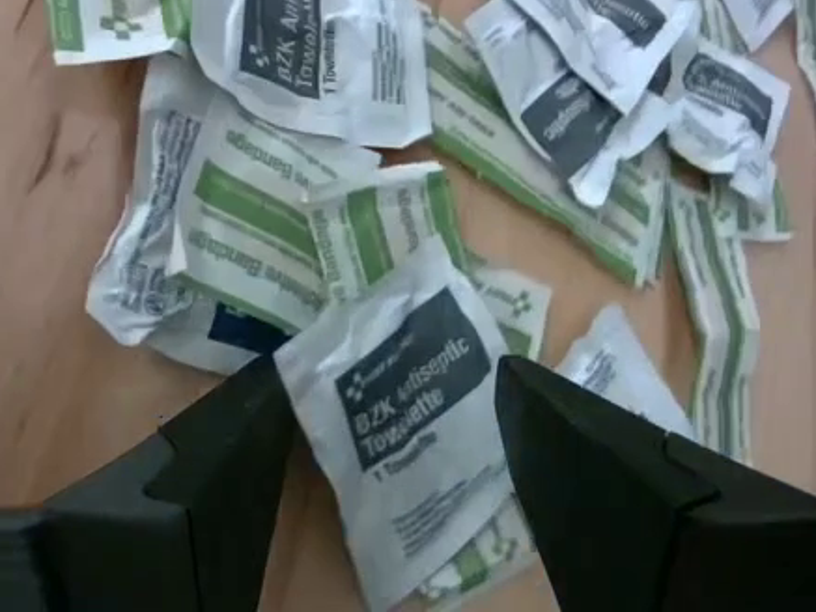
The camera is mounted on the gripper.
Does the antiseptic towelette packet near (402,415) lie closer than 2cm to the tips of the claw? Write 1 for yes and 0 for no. 1
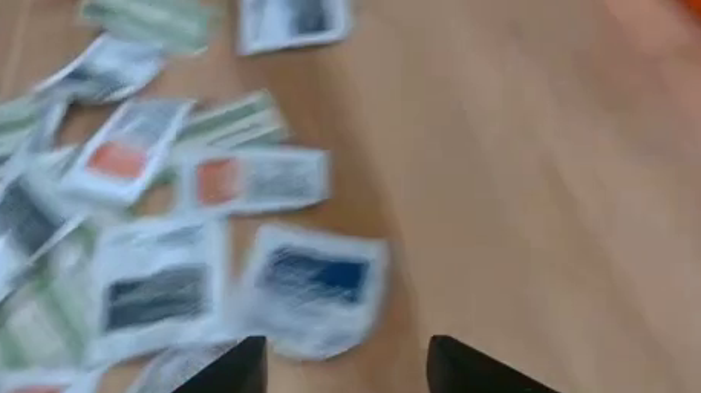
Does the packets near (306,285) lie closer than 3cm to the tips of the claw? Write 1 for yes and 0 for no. 0
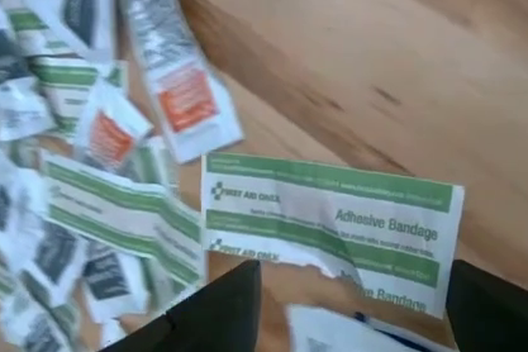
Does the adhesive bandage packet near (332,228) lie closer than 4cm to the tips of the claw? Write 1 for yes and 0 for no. 1
